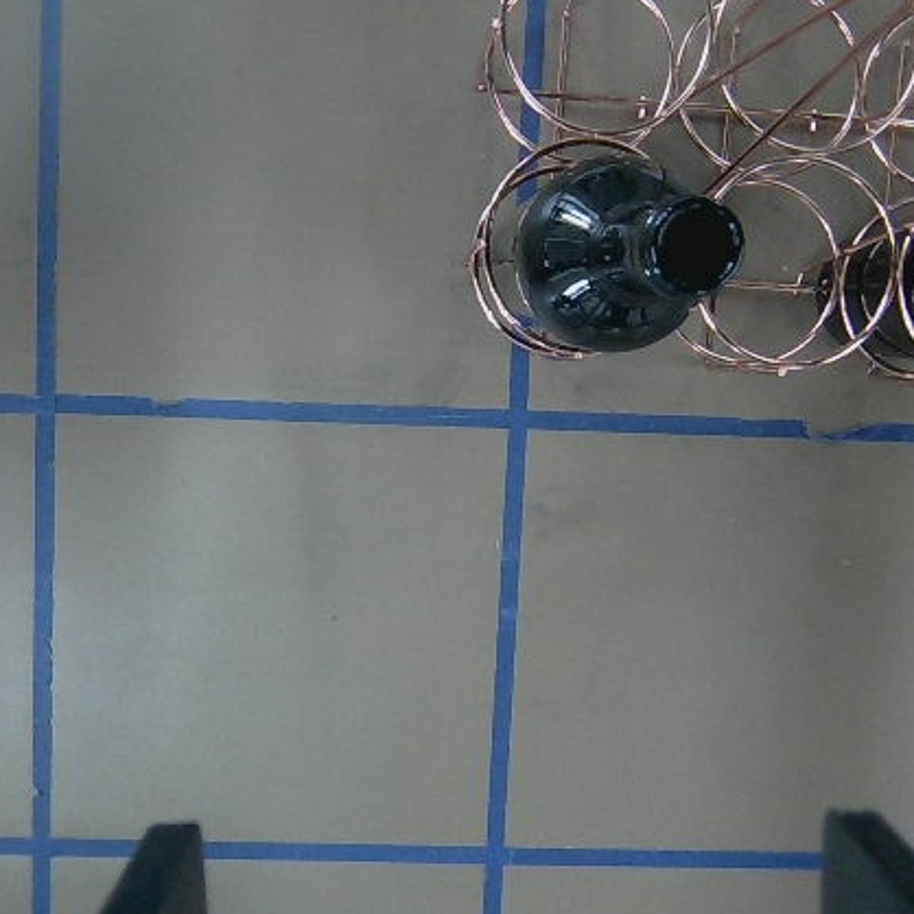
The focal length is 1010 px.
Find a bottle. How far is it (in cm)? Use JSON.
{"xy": [613, 291], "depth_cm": 34.4}
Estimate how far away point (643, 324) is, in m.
0.358
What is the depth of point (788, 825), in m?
0.553
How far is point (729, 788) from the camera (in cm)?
55.0
